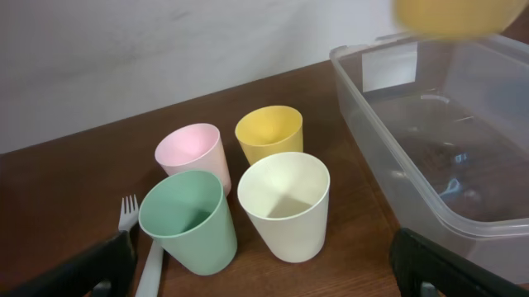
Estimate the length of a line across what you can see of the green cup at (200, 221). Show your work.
Physical size ≈ 10.1 cm
Edges: (158, 184), (235, 252)
Apparent size = √((235 − 158)² + (252 − 184)²) = 103 px
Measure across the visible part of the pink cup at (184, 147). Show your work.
Physical size ≈ 8.0 cm
Edges: (162, 140), (225, 162)
Apparent size = √((225 − 162)² + (162 − 140)²) = 67 px
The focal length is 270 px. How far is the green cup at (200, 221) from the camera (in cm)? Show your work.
Depth = focal length × physical size ÷ apparent size = 270 × 10.1 ÷ 103 = 26.5 cm
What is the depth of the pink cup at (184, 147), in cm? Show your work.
Depth = focal length × physical size ÷ apparent size = 270 × 8.0 ÷ 67 = 32.2 cm
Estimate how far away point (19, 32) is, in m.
0.479
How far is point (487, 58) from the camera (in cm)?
32.6
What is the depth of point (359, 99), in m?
0.284
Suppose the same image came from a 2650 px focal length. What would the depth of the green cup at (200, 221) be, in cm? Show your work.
Depth = focal length × physical size ÷ apparent size = 2650 × 10.1 ÷ 103 = 259.9 cm
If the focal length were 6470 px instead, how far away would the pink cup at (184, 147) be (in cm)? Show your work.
Depth = focal length × physical size ÷ apparent size = 6470 × 8.0 ÷ 67 = 772.5 cm
